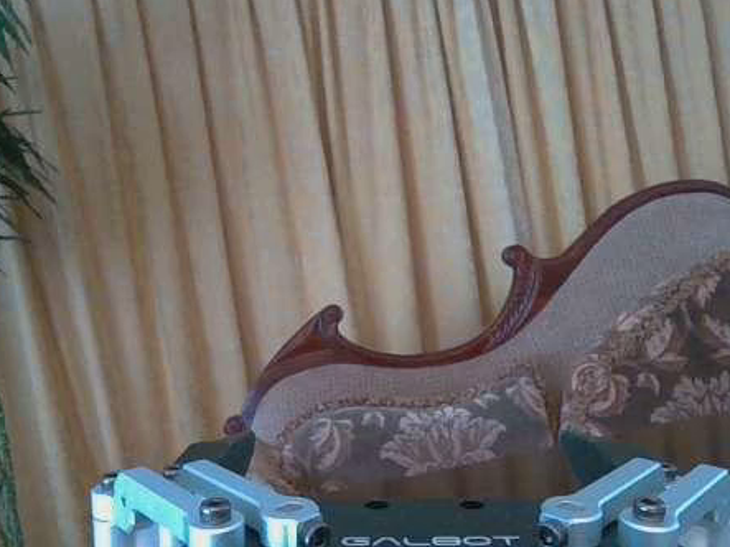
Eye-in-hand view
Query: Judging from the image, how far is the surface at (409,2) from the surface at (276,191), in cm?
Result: 83.4 centimetres
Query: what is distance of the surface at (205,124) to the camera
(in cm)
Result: 229.8 centimetres
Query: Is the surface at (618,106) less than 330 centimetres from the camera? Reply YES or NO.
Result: YES
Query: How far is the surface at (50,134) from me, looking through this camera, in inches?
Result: 88.0 inches
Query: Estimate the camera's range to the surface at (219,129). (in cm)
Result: 230.6 centimetres
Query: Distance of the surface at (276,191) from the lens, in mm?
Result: 2336 millimetres
